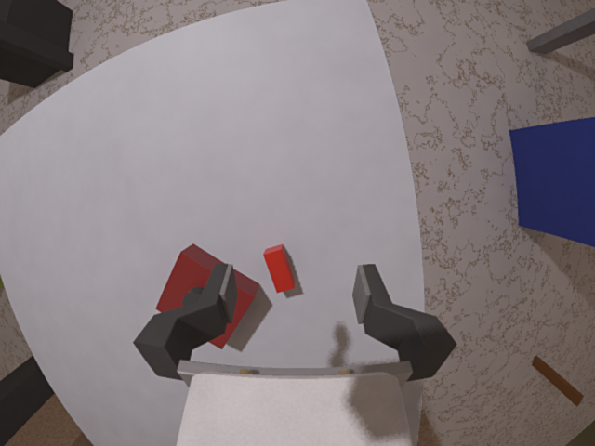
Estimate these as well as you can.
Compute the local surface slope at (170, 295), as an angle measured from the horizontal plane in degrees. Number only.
0
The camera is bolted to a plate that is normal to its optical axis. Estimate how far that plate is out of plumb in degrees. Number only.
81
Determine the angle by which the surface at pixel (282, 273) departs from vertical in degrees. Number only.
90
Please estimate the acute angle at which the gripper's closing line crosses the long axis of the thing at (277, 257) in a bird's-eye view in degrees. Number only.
72
